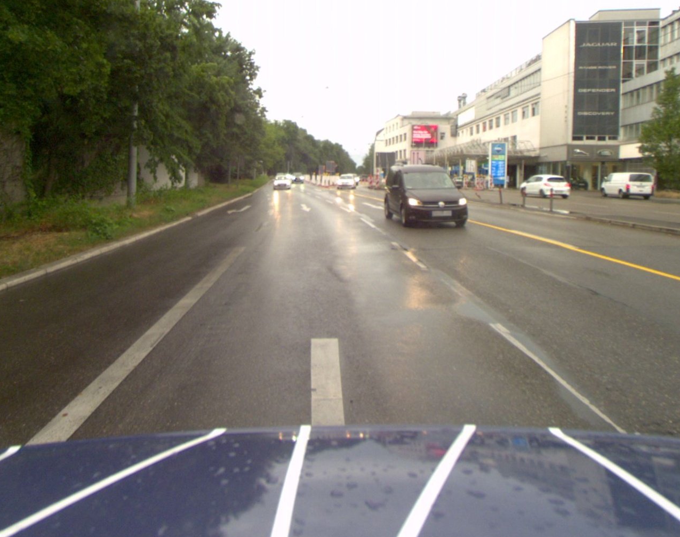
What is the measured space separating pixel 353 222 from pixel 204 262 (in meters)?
7.20

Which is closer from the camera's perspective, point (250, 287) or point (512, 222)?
point (250, 287)

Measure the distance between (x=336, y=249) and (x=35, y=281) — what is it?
5777mm

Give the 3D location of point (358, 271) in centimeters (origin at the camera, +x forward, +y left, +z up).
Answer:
(847, -28, -1)

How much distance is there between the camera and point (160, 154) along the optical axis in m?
23.3

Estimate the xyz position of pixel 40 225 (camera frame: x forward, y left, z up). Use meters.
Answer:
(11.89, 7.70, 1.09)

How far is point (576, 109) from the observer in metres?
53.7

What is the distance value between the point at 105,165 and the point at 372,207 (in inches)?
454

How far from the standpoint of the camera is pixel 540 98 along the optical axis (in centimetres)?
6255

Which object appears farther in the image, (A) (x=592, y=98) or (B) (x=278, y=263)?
(A) (x=592, y=98)

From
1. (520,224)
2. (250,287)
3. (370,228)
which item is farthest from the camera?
(520,224)

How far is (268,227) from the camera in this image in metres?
15.4

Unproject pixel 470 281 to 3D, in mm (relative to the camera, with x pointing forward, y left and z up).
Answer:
(7680, -1935, -148)

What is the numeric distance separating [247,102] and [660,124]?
32.7m

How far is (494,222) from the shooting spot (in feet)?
52.8

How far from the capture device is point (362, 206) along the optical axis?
923 inches

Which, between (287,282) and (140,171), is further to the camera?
(140,171)

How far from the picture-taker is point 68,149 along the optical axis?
14.7 metres

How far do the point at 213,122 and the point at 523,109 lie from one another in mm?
54541

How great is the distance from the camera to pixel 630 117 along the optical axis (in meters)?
52.1

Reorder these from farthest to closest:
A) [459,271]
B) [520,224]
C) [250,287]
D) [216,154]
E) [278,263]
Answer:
[216,154] > [520,224] > [278,263] > [459,271] > [250,287]

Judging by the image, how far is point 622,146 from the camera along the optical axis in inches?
2120

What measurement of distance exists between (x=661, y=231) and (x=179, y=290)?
1164 cm
